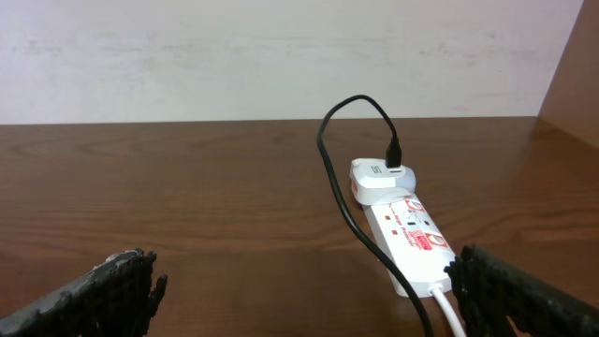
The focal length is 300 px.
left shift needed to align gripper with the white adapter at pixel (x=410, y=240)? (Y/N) N.
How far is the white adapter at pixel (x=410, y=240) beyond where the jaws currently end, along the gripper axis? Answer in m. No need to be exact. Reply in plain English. Projected onto the approach axis, the distance from the fingertips to the white adapter at pixel (x=410, y=240) comes to 0.17 m.
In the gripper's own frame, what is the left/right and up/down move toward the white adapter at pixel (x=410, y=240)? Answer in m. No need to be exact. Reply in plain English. To center the white adapter at pixel (x=410, y=240) on the tool axis, the gripper moves 0.11 m right and 0.12 m down.
